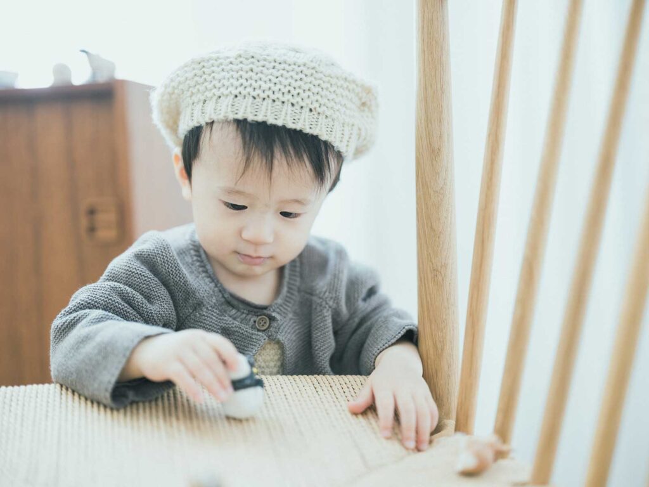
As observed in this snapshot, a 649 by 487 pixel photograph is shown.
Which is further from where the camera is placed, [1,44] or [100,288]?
[1,44]

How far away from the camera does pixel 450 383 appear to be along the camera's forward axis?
2.14ft

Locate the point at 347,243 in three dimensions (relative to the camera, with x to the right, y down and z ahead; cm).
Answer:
(5, 0, 129)

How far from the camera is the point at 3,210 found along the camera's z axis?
1.11 m

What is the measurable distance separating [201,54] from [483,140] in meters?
0.57

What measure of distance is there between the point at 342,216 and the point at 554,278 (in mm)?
474

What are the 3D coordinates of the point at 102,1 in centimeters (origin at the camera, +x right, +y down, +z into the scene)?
(-47, -51, 127)

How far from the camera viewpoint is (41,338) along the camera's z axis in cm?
115

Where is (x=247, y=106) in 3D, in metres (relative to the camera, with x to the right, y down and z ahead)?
(-0.09, -0.16, 0.69)

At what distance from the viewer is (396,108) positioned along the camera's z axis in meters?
1.21

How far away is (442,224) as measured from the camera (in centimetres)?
63

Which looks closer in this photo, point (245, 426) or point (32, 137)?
point (245, 426)

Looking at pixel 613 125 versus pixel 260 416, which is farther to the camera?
pixel 260 416

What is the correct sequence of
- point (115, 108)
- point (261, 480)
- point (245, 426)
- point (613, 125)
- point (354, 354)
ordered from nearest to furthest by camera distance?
point (613, 125) < point (261, 480) < point (245, 426) < point (354, 354) < point (115, 108)

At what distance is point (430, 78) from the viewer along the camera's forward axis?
0.61m

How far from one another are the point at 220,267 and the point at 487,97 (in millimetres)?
566

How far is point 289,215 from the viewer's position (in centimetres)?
76

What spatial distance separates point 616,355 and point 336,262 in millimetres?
540

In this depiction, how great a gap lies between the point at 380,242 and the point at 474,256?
2.34 feet

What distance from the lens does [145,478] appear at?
462 millimetres

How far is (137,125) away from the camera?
3.55 ft

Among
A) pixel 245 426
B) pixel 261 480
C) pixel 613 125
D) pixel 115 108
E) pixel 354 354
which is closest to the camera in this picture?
pixel 613 125

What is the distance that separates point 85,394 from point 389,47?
88cm
